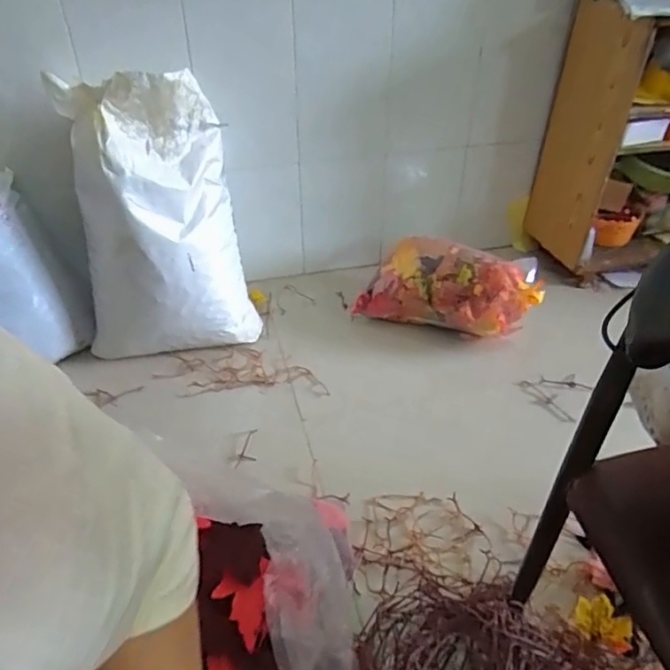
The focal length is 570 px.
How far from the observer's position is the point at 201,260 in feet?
4.414

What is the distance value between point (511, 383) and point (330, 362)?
467 millimetres

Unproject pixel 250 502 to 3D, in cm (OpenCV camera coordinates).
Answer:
(-10.2, 20.2, 68.1)

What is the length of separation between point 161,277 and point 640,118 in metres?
1.289

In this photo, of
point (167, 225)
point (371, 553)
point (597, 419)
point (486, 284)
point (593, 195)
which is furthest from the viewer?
point (593, 195)

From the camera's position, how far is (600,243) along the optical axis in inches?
72.20

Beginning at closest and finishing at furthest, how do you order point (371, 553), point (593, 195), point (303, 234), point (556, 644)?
1. point (556, 644)
2. point (371, 553)
3. point (593, 195)
4. point (303, 234)

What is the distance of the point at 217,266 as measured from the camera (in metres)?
1.400

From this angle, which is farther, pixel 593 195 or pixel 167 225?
pixel 593 195

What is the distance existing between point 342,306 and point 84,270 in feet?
2.317

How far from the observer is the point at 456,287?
4.777ft

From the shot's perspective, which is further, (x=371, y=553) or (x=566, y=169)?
(x=566, y=169)

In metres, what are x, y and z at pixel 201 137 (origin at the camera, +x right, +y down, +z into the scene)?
(-0.314, -0.465, 1.337)

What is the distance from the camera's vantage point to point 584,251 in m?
1.690

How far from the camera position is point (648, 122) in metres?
1.496

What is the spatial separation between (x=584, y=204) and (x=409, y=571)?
45.27 inches

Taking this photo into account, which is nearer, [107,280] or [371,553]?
[371,553]

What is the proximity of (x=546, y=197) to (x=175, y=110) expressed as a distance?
114.6 cm

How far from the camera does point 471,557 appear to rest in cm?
104.6

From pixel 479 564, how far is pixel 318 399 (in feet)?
1.739

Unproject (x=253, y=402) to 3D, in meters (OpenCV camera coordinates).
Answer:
(-0.198, 0.164, 1.374)

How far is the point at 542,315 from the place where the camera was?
164.0 centimetres

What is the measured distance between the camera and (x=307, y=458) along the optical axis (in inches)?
48.08
